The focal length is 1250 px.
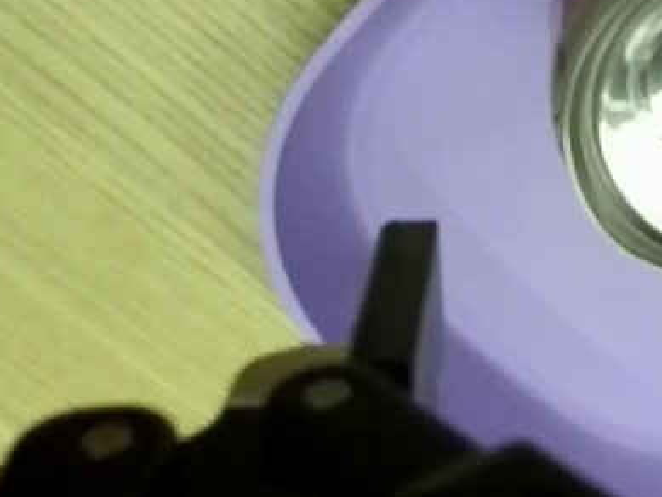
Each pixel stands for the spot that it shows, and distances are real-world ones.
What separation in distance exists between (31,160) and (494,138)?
0.364ft

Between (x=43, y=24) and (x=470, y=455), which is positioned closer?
(x=470, y=455)

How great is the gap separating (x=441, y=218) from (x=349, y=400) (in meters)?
0.19

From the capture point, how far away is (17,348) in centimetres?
34.4

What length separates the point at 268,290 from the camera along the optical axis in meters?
0.32

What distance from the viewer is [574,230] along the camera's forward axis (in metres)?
0.30

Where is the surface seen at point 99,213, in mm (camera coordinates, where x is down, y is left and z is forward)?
(-9, 55, 319)

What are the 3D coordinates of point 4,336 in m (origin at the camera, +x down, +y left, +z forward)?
(0.022, 0.082, 0.343)

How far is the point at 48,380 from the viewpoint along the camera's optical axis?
1.144 ft

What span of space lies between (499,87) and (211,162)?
73 millimetres

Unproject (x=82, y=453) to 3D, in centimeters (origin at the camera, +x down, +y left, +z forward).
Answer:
(1.7, 2.0, 11.2)

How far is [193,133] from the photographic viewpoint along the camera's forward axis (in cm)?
30.4

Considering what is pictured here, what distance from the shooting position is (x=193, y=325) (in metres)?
0.33

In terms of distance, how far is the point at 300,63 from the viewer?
0.29 meters

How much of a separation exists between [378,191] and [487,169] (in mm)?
27

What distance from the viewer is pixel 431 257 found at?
0.15m

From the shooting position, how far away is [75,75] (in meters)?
0.30

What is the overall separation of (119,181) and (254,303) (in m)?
0.05

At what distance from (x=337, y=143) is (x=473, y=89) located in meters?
0.04
